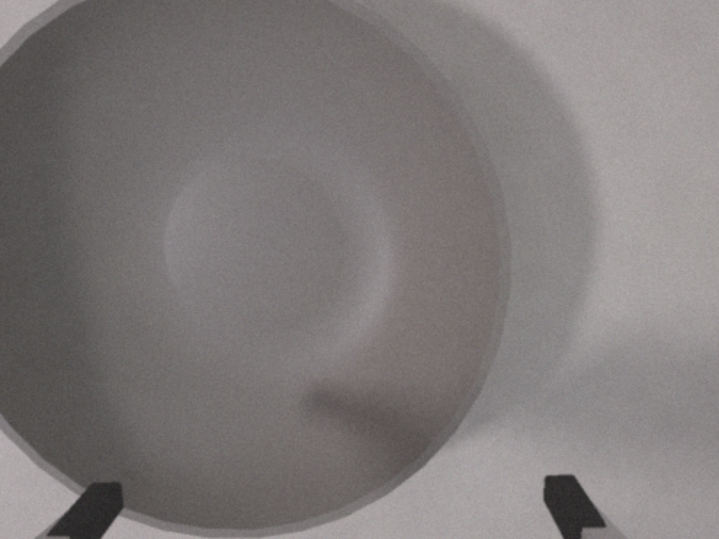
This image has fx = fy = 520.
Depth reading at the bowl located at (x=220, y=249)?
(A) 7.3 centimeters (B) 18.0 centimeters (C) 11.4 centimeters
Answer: (B)
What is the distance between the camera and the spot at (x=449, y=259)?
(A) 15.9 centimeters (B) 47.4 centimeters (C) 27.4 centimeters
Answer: (A)
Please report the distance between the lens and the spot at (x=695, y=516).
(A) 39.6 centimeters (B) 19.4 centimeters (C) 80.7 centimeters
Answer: (B)
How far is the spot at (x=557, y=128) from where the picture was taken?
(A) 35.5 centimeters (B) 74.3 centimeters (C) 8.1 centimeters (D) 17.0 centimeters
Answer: (D)
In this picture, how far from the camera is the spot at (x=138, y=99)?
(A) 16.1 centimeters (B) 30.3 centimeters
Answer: (A)
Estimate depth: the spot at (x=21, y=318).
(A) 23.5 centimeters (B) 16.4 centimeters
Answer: (B)
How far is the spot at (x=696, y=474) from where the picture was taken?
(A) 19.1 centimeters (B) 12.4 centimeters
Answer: (A)
